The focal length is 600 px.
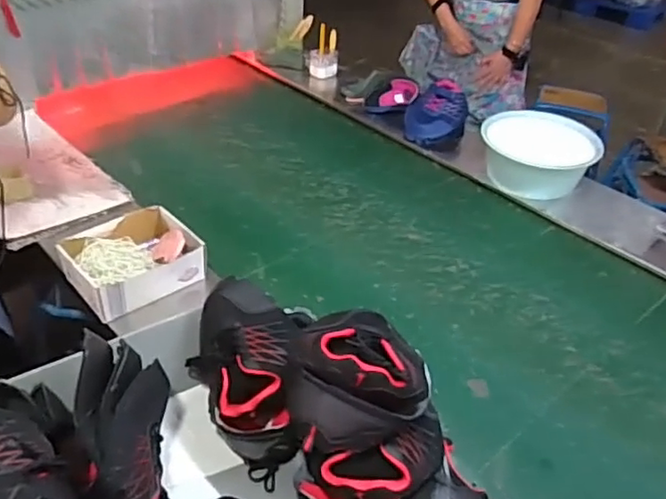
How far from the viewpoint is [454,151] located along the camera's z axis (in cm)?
189.3

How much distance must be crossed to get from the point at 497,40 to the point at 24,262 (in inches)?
70.63

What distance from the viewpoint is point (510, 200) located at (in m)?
1.657

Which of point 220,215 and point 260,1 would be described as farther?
point 260,1

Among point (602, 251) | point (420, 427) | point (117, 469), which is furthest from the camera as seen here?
point (602, 251)

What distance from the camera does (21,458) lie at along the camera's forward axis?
65.0 centimetres

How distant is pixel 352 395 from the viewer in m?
0.773

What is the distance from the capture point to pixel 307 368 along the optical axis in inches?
30.99

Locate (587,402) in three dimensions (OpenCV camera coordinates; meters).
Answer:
(0.472, 0.283, 1.105)

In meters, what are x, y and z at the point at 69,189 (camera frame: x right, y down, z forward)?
(-0.663, -0.151, 1.497)

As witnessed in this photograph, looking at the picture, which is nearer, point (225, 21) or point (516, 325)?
point (516, 325)

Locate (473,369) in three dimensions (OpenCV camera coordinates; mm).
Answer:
(271, 231, 1149)

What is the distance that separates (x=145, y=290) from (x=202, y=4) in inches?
50.46

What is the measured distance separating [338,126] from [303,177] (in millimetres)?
367

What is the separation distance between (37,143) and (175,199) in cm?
41.7

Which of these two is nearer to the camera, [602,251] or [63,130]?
[602,251]

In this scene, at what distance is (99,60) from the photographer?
1.874 m

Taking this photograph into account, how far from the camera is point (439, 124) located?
1.839 m

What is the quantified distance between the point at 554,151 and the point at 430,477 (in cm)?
111.7

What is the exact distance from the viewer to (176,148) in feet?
5.860

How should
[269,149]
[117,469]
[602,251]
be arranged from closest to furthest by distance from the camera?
[117,469]
[602,251]
[269,149]

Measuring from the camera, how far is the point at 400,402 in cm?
80.9

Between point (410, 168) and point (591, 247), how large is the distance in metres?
0.561
